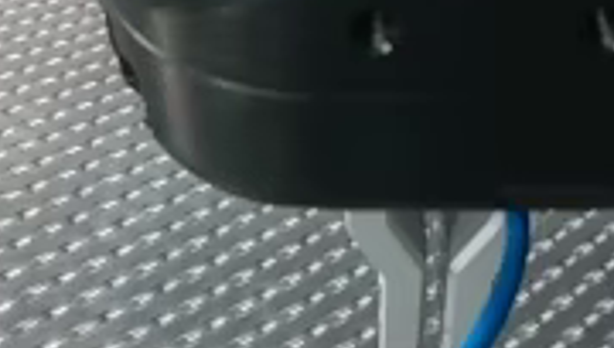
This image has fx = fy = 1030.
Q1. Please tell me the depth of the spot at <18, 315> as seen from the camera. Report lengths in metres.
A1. 0.390

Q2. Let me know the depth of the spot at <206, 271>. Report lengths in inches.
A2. 16.8

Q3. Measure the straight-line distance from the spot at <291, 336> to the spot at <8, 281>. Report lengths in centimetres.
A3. 11.2

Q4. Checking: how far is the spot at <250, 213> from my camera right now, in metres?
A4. 0.465

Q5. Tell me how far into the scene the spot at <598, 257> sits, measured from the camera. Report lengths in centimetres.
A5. 47.4

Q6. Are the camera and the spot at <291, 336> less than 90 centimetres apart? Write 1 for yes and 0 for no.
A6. 1

